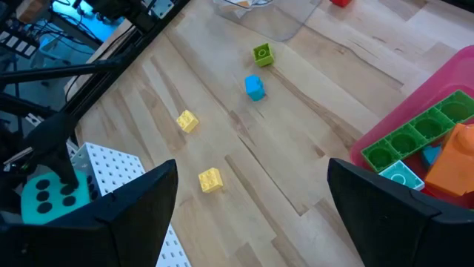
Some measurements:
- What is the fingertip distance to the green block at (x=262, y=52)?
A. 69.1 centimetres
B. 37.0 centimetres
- B. 37.0 centimetres
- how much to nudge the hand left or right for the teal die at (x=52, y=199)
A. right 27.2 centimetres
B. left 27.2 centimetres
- B. left 27.2 centimetres
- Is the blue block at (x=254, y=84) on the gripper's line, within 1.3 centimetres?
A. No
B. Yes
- A. No
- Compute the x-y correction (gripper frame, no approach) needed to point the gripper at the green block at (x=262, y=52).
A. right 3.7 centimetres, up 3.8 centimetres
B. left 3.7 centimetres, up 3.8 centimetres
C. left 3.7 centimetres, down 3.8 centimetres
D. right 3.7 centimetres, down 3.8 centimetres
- A. right 3.7 centimetres, up 3.8 centimetres
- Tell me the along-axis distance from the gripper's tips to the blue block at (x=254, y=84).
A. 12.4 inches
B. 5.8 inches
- A. 12.4 inches
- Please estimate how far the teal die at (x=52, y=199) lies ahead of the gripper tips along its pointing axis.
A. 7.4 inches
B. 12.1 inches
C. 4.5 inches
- A. 7.4 inches
